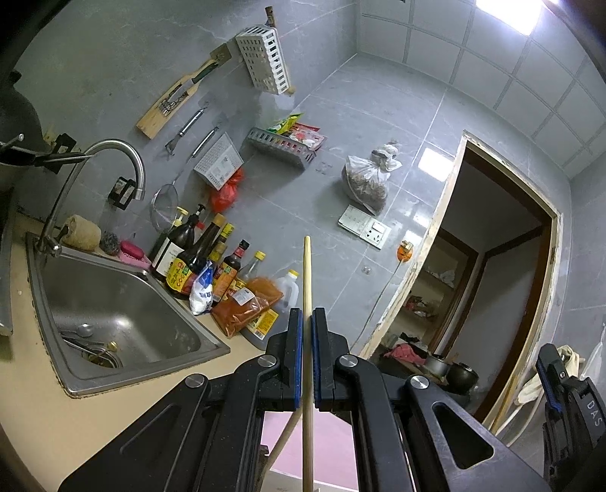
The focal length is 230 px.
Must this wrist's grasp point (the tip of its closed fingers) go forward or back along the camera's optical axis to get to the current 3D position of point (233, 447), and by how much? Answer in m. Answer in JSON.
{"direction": "back", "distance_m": 0.089}

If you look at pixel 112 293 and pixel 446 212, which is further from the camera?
pixel 446 212

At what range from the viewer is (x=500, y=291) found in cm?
123.5

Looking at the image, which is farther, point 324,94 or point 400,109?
point 324,94

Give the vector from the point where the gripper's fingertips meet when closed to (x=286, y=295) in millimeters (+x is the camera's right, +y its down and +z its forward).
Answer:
(-53, 83, 544)

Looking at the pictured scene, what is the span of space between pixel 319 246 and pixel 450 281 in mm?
1735

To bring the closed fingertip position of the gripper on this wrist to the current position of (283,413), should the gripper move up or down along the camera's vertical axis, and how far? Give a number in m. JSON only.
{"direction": "down", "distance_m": 0.258}

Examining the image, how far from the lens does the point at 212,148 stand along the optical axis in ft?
2.181

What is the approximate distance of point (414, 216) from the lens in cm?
75.9

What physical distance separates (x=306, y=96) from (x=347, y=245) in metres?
0.776

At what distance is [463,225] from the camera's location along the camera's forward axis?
1843 mm

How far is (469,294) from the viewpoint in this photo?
1682 millimetres

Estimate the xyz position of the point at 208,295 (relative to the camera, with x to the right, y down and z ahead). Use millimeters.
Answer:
(-273, 113, 620)

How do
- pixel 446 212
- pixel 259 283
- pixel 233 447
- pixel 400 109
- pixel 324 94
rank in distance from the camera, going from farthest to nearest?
pixel 446 212
pixel 324 94
pixel 400 109
pixel 259 283
pixel 233 447

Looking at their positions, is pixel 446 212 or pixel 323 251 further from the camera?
pixel 446 212

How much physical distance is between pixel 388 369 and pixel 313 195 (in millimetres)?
1118

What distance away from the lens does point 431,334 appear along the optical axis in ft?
5.876

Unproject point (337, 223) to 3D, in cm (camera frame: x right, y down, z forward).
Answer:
(11.3, -10.8, 78.4)

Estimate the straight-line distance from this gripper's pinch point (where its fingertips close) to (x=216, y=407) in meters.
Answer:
0.075

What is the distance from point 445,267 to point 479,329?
804mm

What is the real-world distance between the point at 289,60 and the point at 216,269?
86.4 cm

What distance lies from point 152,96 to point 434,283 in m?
2.333

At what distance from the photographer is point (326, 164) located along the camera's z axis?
33.14 inches

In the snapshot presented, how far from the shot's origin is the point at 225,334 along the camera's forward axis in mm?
578

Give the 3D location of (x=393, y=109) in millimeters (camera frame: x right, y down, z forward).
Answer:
(415, -682, 872)

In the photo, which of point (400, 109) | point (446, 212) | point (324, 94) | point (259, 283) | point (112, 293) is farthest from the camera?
point (446, 212)

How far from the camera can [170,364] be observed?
30.1 cm
